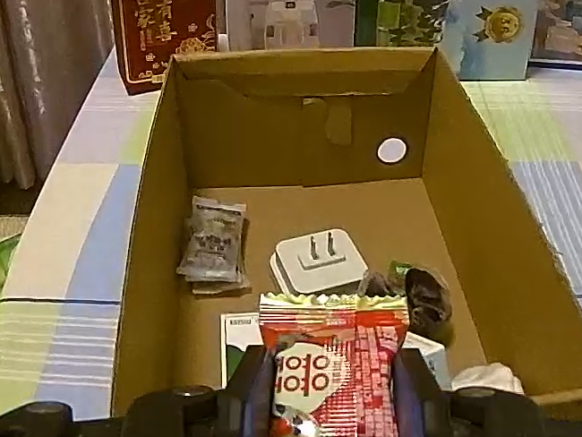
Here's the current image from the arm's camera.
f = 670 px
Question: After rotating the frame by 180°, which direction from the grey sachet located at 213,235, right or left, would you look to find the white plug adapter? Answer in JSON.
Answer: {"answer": "left"}

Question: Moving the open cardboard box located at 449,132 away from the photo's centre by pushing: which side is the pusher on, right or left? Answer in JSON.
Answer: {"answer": "left"}

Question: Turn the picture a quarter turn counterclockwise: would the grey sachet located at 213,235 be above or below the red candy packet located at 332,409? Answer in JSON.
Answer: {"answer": "below"}

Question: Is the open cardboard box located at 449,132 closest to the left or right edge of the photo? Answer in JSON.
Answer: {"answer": "right"}

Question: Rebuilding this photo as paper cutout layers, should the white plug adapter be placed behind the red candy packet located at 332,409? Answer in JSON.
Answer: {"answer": "yes"}

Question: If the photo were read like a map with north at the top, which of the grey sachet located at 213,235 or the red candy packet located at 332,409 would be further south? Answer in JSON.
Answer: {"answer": "the red candy packet"}

